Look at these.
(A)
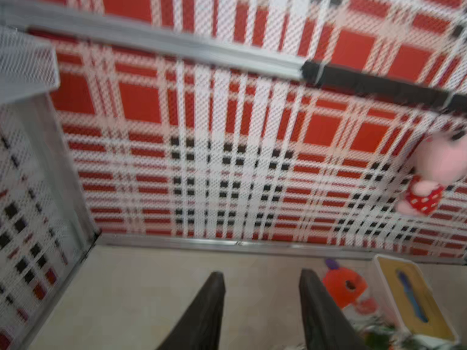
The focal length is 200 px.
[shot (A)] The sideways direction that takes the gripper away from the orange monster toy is left.
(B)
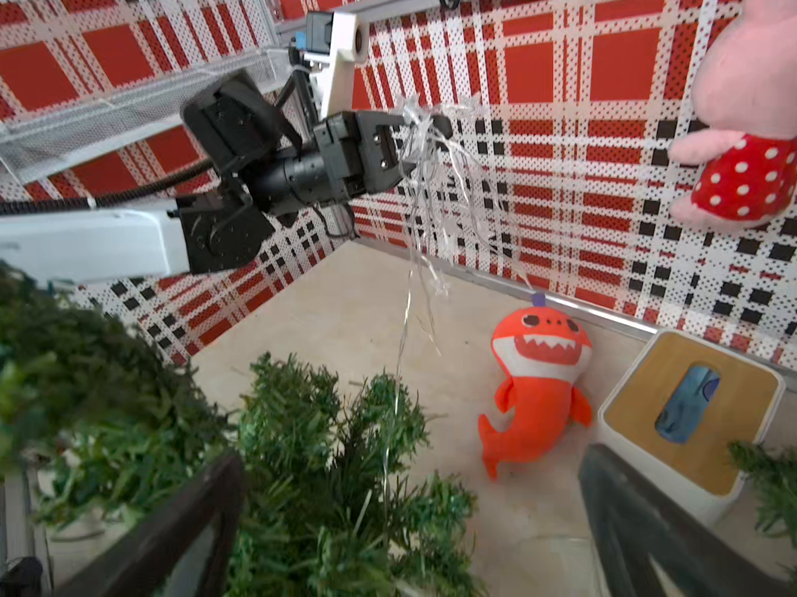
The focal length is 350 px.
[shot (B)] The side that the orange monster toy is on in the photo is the right.
